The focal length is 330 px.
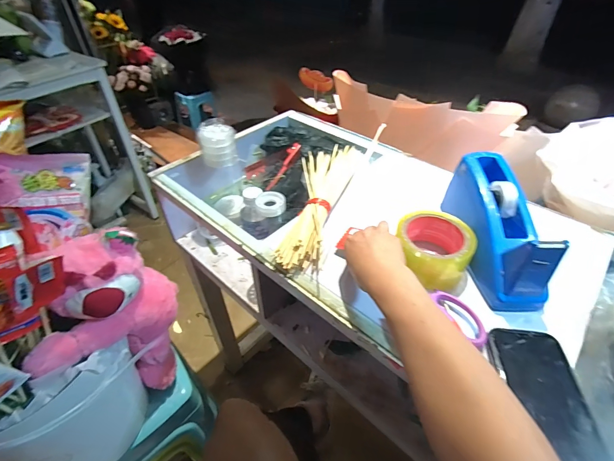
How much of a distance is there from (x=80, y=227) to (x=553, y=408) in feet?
2.092

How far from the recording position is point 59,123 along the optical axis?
126.7 cm

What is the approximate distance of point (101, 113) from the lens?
140.1 cm

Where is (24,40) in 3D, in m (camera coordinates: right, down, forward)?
(-1.089, -0.733, 1.280)

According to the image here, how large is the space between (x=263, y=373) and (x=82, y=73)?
50.62 inches

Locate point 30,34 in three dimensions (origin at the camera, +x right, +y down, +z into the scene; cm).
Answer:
(-107.6, -76.3, 129.4)

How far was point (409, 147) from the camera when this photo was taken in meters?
0.882

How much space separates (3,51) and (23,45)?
8.0 centimetres

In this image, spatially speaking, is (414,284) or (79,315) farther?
(79,315)

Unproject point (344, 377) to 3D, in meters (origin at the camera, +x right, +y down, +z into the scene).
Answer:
(0.059, 0.230, 0.519)

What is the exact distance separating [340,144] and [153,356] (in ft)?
1.740

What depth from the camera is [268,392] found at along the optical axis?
3.624ft

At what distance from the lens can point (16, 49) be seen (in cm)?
125.3

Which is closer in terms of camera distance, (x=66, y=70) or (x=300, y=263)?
(x=300, y=263)

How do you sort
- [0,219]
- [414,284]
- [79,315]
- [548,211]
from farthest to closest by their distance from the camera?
[548,211] > [79,315] > [0,219] > [414,284]

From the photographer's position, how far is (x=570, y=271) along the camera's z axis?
1.569 ft

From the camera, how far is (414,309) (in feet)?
1.021

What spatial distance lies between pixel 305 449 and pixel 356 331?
47.3 centimetres

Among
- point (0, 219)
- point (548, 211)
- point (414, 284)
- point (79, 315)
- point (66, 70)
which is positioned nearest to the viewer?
point (414, 284)

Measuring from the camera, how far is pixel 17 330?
41.7 centimetres

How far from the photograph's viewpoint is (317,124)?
2.672ft

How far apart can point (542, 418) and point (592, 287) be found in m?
0.233

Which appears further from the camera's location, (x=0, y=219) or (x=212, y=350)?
(x=212, y=350)
